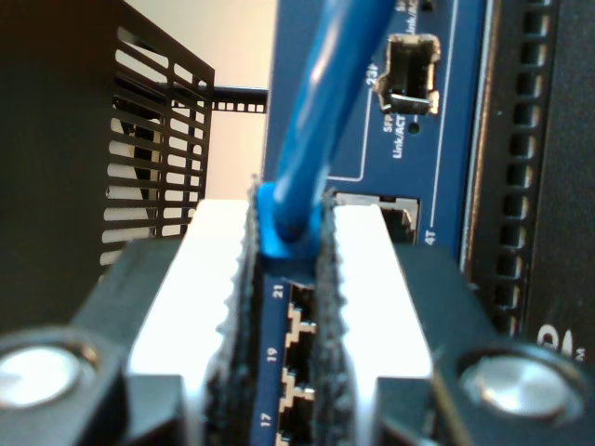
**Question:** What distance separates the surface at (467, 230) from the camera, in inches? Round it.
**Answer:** Somewhere near 4 in.

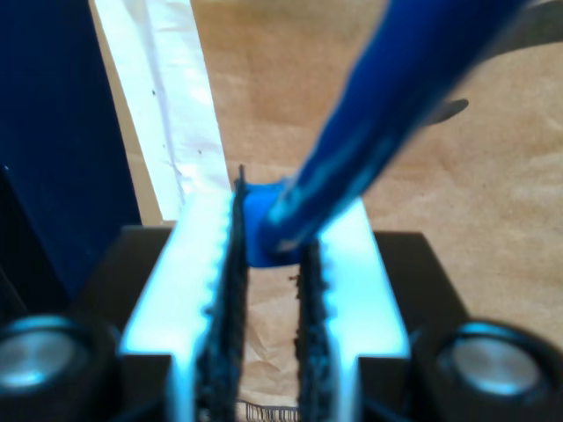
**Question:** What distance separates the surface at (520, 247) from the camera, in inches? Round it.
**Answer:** Somewhere near 12 in.

